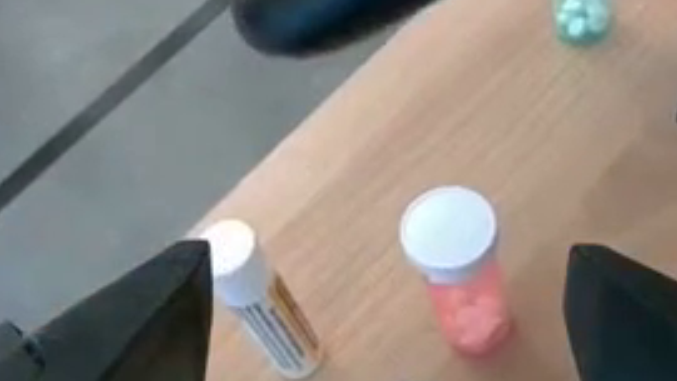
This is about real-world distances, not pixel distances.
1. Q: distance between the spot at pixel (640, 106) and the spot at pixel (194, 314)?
~25.1 centimeters
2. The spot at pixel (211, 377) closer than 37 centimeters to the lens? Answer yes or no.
yes
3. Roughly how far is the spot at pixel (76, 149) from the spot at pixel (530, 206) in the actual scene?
~167.1 centimeters
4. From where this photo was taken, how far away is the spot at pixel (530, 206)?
~29.3 centimeters
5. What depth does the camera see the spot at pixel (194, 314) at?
~9.5 centimeters
